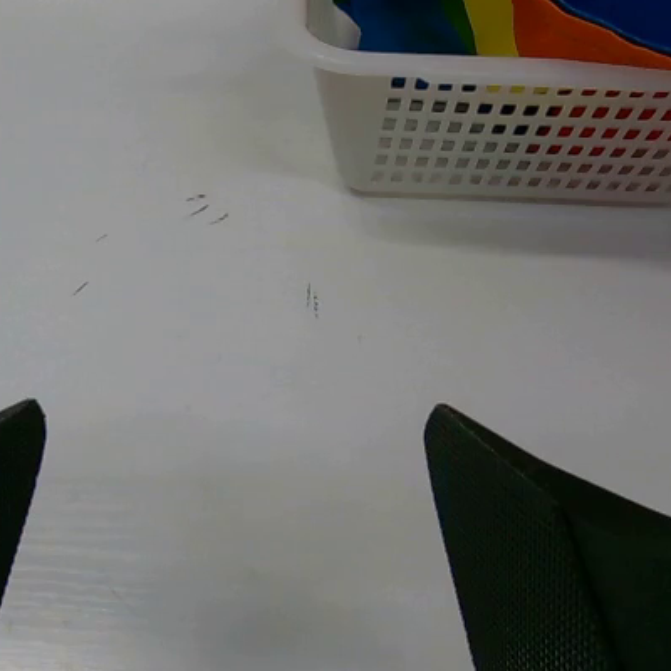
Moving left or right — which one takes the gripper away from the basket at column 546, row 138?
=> Left.
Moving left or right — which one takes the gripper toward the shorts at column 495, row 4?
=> Right.
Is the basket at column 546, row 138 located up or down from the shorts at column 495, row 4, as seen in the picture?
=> Down.
